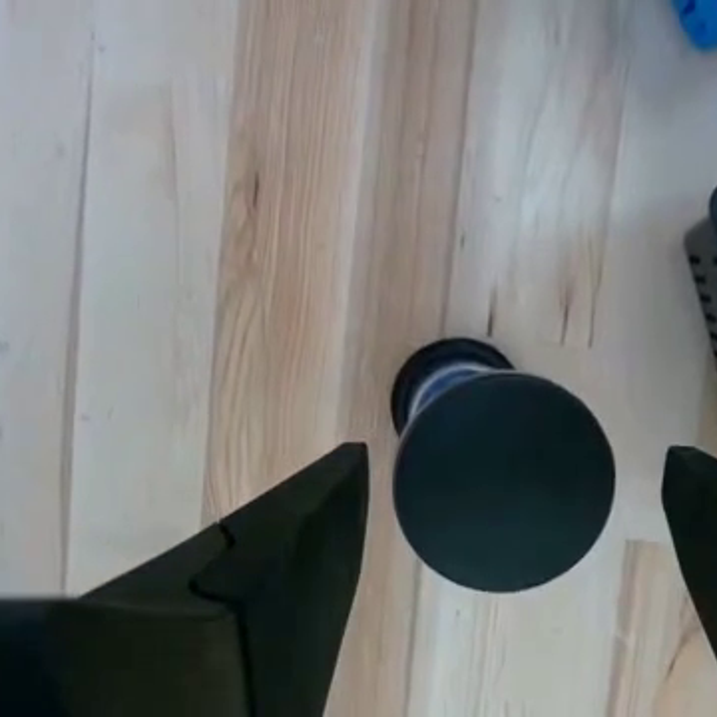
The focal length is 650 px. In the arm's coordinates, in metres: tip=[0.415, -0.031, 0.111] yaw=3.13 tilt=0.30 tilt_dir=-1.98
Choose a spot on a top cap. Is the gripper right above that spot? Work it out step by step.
Top cap: pixel (504, 484)
Going straight down, the gripper lands at: (496, 445)
Error right in the picture ~ 0.002 m
Error up in the picture ~ -0.008 m
Picture right, in the arm's axes = (cos(yaw), sin(yaw)) = (cos(3.13), sin(3.13)) = (-1.000, 0.012)
Picture up, in the arm's axes = (-sin(yaw), cos(yaw)) = (-0.012, -1.000)
Move = error right * picture right + error up * picture up = 0.002 * (-1.000, 0.012) + (-0.008) * (-0.012, -1.000) = (-0.002, 0.008) m
Goal = tip + move = (0.415, -0.031) + (-0.002, 0.008) = (0.413, -0.023) m
Length of the move = sqrt((-0.002)**2 + 0.008**2) = 0.008 m
Lined up (within 0.02 m)? 0.008 < 0.02, so yes
